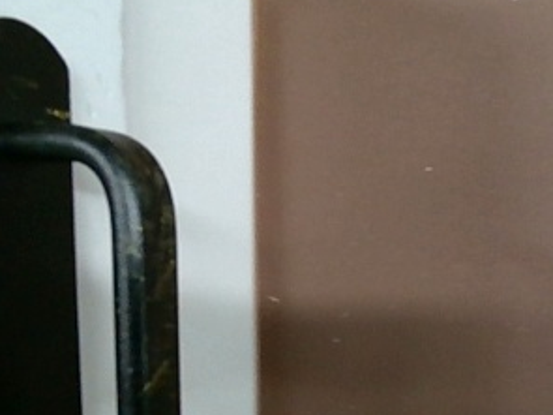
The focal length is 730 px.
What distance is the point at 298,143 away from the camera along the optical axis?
305 mm

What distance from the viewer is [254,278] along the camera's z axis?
30.3cm

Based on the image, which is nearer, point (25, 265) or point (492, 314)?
point (25, 265)

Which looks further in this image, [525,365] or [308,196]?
[308,196]

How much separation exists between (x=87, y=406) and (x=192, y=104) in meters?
0.120

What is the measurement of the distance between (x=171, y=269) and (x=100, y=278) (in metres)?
0.041

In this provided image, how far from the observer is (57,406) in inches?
6.16

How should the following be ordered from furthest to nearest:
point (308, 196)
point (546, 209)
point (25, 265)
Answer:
point (308, 196) → point (546, 209) → point (25, 265)

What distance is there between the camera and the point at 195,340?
0.254 meters

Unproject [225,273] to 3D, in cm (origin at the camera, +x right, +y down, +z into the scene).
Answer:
(-1.8, 2.5, 27.7)

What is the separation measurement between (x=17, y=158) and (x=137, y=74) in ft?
0.276

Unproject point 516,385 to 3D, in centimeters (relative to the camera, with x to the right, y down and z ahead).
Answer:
(9.1, 6.7, 26.1)

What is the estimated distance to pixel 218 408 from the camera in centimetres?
26.8

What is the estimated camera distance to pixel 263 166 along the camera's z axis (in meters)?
0.311

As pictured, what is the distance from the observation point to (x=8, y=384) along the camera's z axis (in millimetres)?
146

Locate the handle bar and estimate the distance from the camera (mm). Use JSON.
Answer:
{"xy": [145, 391], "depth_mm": 136}

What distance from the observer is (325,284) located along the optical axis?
29.8 centimetres

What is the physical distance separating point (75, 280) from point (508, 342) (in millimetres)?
168
